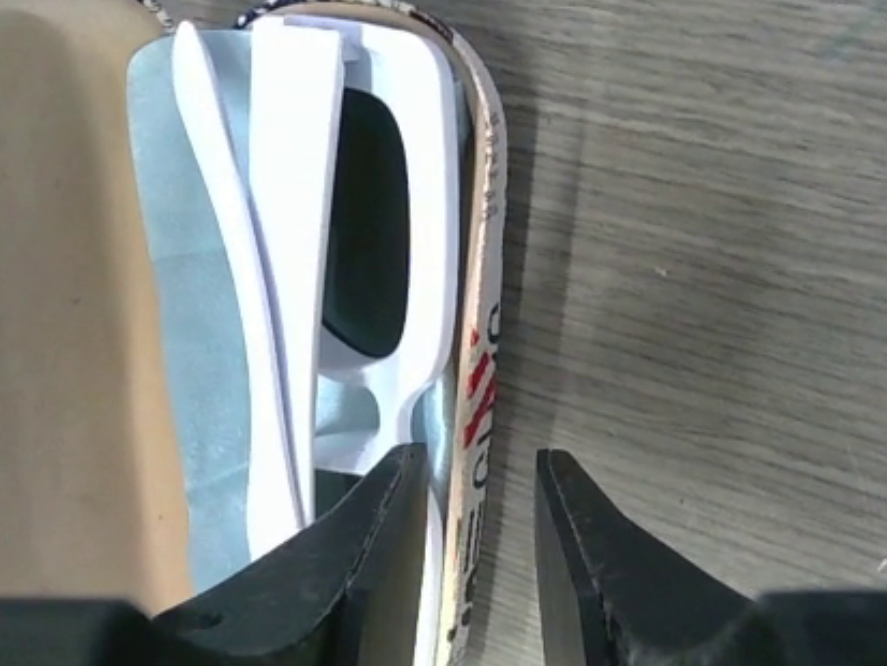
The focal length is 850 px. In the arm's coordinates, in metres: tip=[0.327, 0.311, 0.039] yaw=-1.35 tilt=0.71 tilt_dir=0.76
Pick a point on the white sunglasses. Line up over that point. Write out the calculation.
White sunglasses: at (428, 207)
Spot straight below the gripper: (529, 424)
Gap right in the picture ~ -0.006 m
Gap up in the picture ~ 0.045 m
Picture right, in the arm's axes = (cos(yaw), sin(yaw)) = (cos(-1.35), sin(-1.35)) = (0.219, -0.976)
Picture up, in the arm's axes = (-sin(yaw), cos(yaw)) = (0.976, 0.219)
Move = gap right * picture right + gap up * picture up = -0.006 * (0.219, -0.976) + 0.045 * (0.976, 0.219) = (0.043, 0.016) m
New position = tip + move = (0.327, 0.311) + (0.043, 0.016) = (0.370, 0.327) m
Length of the move = sqrt(0.043**2 + 0.016**2) = 0.046 m
Lined up before moving (within 0.02 m)? 0.046 >= 0.02, so no
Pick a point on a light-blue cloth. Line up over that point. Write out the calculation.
Light-blue cloth: at (192, 357)
Spot straight below the gripper: (529, 424)
Gap right in the picture ~ -0.051 m
Gap up in the picture ~ 0.018 m
Picture right, in the arm's axes = (cos(yaw), sin(yaw)) = (cos(-1.35), sin(-1.35)) = (0.219, -0.976)
Picture up, in the arm's axes = (-sin(yaw), cos(yaw)) = (0.976, 0.219)
Move = gap right * picture right + gap up * picture up = -0.051 * (0.219, -0.976) + 0.018 * (0.976, 0.219) = (0.006, 0.054) m
New position = tip + move = (0.327, 0.311) + (0.006, 0.054) = (0.333, 0.365) m
Length of the move = sqrt(0.006**2 + 0.054**2) = 0.054 m
Lined up before moving (within 0.02 m)? 0.054 >= 0.02, so no
